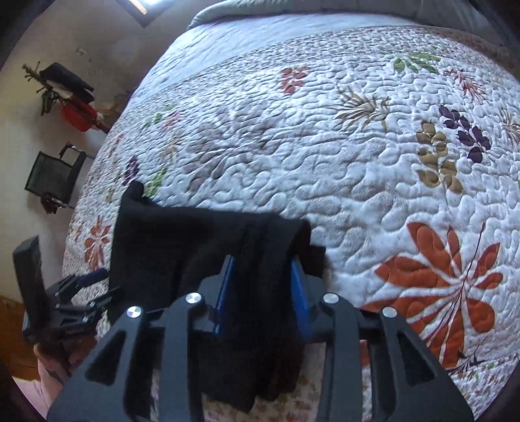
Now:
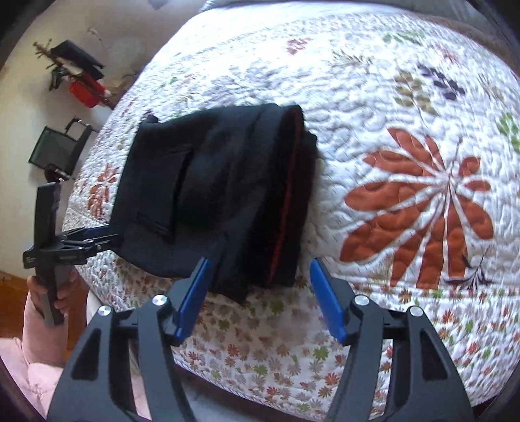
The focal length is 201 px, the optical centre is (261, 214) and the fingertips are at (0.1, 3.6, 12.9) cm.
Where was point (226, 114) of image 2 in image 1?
[217, 224]
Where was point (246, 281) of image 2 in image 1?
[251, 397]
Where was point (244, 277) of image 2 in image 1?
[249, 393]
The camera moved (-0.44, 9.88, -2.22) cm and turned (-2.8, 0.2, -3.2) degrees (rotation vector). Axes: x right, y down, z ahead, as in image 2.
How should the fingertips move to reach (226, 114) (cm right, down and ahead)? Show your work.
In image 1: (217, 224)
Lens distortion: too large to triangulate
Estimated depth ≈ 17.9 cm
Right of the camera ≈ -3.5 cm
Down from the camera ≈ -9.8 cm
From the fingertips = (right, down, depth) − fingertips = (-3.5, -9.8, 17.9) − (0.1, 3.6, 12.9) = (-3.6, -13.4, 5.0) cm
Between the fingers? no
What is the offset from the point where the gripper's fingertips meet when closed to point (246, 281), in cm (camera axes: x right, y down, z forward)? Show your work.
In image 1: (251, 397)
Lens distortion: too large to triangulate
Estimated depth ≈ 14.8 cm
Right of the camera ≈ -1.2 cm
Down from the camera ≈ 5.2 cm
From the fingertips = (right, down, depth) − fingertips = (-1.2, 5.2, 14.8) − (0.1, 3.6, 12.9) = (-1.3, 1.6, 1.9) cm
Between the fingers? no
